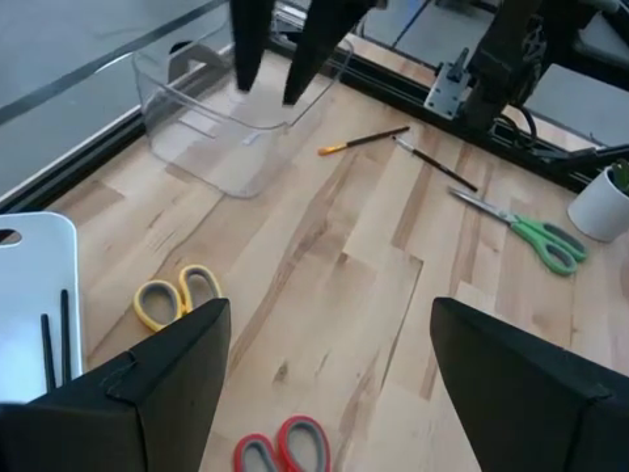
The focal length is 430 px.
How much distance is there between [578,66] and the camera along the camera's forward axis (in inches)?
37.09

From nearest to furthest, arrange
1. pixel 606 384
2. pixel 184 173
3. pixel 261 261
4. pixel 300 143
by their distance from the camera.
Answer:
pixel 606 384, pixel 261 261, pixel 184 173, pixel 300 143

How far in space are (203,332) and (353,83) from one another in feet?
2.183

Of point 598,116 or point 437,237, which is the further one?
point 598,116

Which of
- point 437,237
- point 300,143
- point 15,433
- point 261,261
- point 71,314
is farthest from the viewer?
point 300,143

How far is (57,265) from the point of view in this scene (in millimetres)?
336

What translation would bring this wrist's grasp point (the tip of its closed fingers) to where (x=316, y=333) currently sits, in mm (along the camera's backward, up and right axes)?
(-283, -70, -4)

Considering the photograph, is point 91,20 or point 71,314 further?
point 91,20

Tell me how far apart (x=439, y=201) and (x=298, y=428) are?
349 mm

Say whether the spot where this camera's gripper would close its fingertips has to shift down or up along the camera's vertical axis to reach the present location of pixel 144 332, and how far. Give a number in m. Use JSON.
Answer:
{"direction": "down", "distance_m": 0.061}

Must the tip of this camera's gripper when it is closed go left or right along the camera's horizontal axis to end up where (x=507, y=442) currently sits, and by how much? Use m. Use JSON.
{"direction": "right", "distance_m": 0.030}

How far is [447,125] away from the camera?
0.671 metres

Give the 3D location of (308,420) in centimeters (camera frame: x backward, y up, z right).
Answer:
(-33.5, -14.6, -0.5)

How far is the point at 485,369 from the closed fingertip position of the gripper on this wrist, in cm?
3.9

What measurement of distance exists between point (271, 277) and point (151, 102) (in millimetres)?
217

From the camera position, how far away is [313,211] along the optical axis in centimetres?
49.2

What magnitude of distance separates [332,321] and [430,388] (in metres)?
0.106

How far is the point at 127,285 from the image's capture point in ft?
1.223

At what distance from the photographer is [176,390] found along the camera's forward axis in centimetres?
6.9

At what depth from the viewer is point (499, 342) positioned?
0.263 ft

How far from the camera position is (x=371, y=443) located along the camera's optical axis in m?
0.341

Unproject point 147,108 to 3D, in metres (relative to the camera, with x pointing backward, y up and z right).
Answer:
(-0.436, 0.134, -0.175)

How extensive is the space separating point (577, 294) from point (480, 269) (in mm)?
127

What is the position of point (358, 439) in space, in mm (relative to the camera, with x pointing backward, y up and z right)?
(-341, -164, 35)

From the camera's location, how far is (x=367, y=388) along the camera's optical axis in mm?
371

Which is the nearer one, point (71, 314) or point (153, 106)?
point (71, 314)

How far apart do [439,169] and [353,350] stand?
324mm
